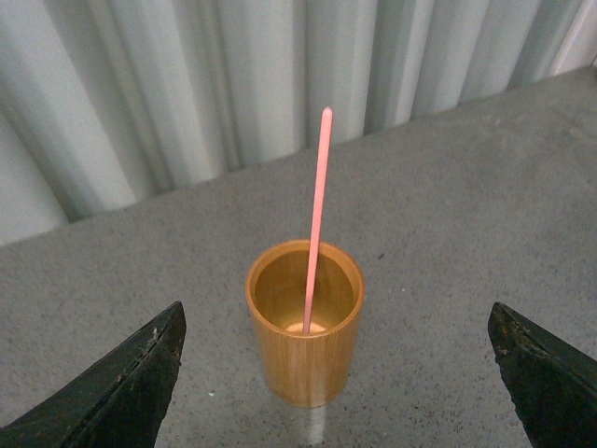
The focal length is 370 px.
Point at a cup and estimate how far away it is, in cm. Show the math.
Location: (305, 364)
Endpoints: (251, 312), (356, 333)
Apparent span = √((356 - 251)² + (333 - 312)²) = 107 px
Physical span ≈ 7.3 cm
Depth = focal length × physical span / apparent span = 370 × 7.3 / 107 = 25.2 cm
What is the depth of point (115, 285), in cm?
41.0
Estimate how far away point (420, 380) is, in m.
0.334
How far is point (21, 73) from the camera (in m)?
0.380
